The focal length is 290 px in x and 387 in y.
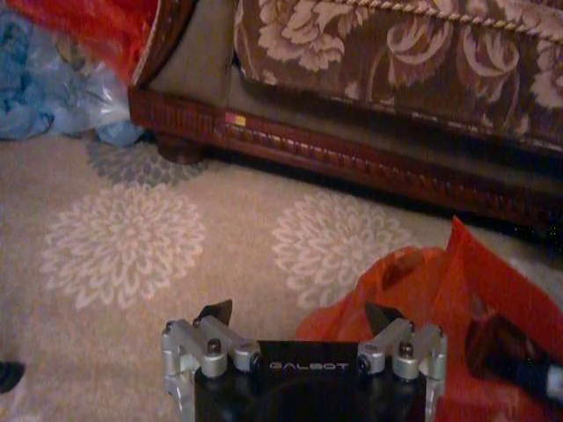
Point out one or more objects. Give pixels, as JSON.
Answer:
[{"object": "bag", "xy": [439, 300]}]

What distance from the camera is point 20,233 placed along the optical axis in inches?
23.18

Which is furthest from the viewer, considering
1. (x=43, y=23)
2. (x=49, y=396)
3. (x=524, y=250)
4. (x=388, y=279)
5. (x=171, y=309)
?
(x=524, y=250)

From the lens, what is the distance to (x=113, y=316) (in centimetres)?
51.1

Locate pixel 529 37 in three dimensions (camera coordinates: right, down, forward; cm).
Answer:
(51.5, -28.1, 60.6)

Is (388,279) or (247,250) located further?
(247,250)

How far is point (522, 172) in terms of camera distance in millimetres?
798

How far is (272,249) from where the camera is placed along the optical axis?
0.71 meters

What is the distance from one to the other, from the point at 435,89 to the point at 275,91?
379 millimetres

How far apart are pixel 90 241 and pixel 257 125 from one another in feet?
1.47

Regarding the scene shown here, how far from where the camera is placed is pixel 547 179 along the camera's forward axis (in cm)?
80.1

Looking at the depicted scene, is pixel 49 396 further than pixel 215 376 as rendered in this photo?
Yes

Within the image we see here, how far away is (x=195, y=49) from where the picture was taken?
2.350 feet

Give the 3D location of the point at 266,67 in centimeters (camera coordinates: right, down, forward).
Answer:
(-4.3, -25.1, 65.2)

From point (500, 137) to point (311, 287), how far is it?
516 mm

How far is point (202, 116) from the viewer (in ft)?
2.58

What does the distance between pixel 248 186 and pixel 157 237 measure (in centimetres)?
29.7

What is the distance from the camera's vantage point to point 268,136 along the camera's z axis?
2.616ft
